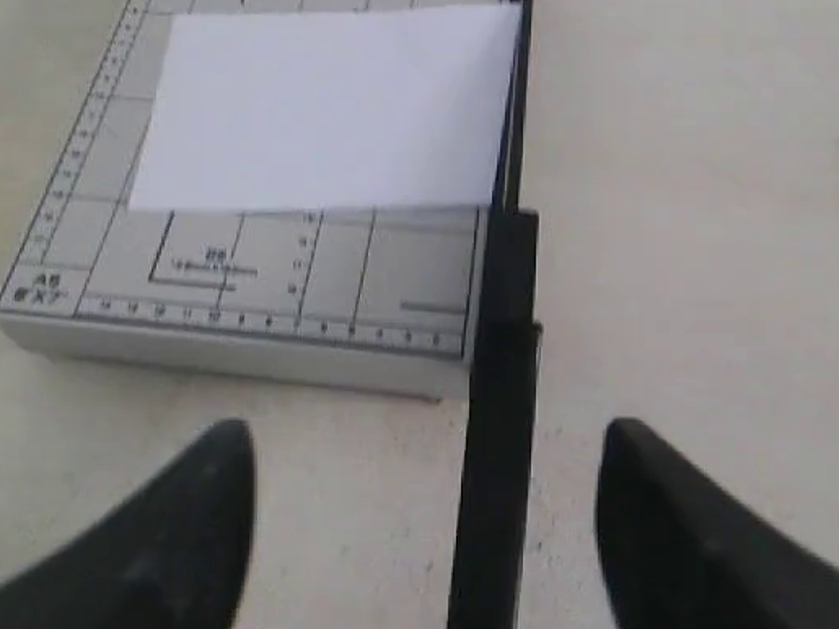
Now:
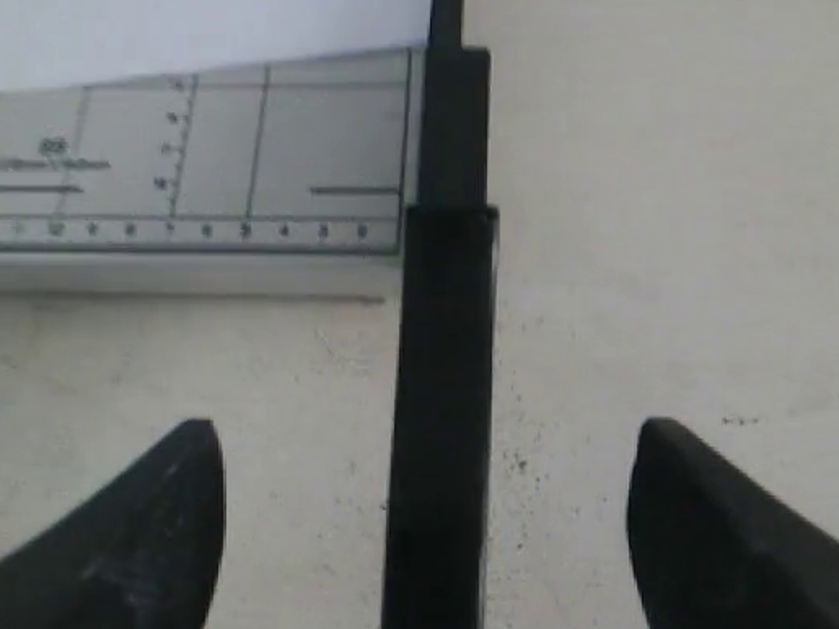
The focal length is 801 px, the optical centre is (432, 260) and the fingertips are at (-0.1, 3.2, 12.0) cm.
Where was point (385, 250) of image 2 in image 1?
[452, 354]
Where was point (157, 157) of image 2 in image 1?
[291, 270]
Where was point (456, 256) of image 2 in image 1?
[513, 352]
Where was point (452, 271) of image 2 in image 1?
[509, 362]
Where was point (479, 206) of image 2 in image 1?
[528, 322]
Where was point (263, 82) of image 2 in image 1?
[370, 222]
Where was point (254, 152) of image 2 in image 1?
[361, 273]
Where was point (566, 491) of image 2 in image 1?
[571, 570]
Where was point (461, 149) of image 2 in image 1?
[517, 280]
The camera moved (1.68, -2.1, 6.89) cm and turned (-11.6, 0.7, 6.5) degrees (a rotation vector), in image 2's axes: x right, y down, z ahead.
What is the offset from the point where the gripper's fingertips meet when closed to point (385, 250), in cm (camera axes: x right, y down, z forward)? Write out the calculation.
In image 1: (452, 354)
Lens distortion: small
With the camera's turn undone = (452, 354) rotated by (11.6, -0.7, -6.5) degrees = (443, 189)
Parallax in y = 189 - 250 = -61 px
Pixels from centre = 189 - 260 = -71 px
Depth = (focal length * move down - pixels from centre * move ahead) / parallax = (801 * (-2.1) - (-71) * 6.89) / (-61) = (-1682.1 - (-489.19)) / (-61) = -1192.91 / (-61) = 19.6 cm
Right of the camera = (x - centre x) * depth / focal length = (385 - 432) * 19.6 / 801 = -1.2 cm
Down from the camera = (y - centre y) * depth / focal length = (250 - 260) * 19.6 / 801 = -0.2 cm
From the fingertips = (right, down, depth) - fingertips = (-1.2, -0.2, 19.6) - (-0.1, 3.2, 12.0) = (-1.1, -3.4, 7.6) cm
Between the fingers? no
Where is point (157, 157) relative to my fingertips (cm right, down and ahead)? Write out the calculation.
In image 1: (291, 270)
Lens distortion: small
With the camera's turn undone = (291, 270) rotated by (11.6, -0.7, -6.5) degrees = (271, 123)
Parallax in x = 271 - 157 = 114 px
Pixels from centre = 271 - 432 = -161 px
Depth = (focal length * move right - pixels from centre * move ahead) / parallax = (801 * 1.68 - (-161) * 6.89) / 114 = (1345.68 - (-1109.29)) / 114 = 2454.97 / 114 = 21.5 cm
Right of the camera = (x - centre x) * depth / focal length = (157 - 432) * 21.5 / 801 = -7.4 cm
Down from the camera = (y - centre y) * depth / focal length = (157 - 260) * 21.5 / 801 = -2.8 cm
From the fingertips = (right, down, depth) - fingertips = (-7.4, -2.8, 21.5) - (-0.1, 3.2, 12.0) = (-7.3, -6.0, 9.5) cm
Between the fingers? no
